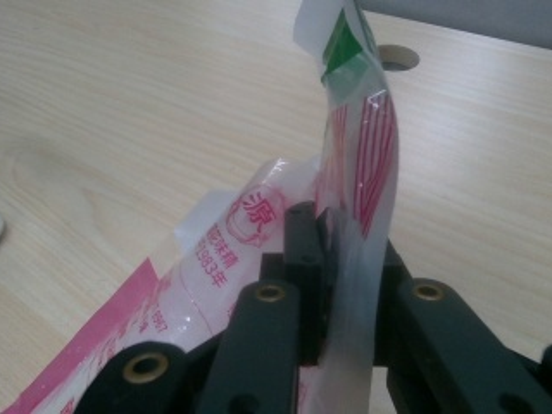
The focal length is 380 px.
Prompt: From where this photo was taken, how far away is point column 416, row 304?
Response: 2.6 inches

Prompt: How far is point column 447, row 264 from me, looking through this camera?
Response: 7.7 inches

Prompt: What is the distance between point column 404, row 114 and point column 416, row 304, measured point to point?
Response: 9.7 inches

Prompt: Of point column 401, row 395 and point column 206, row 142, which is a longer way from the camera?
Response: point column 206, row 142

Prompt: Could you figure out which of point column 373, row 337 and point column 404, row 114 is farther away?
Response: point column 404, row 114

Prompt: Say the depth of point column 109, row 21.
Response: 16.9 inches

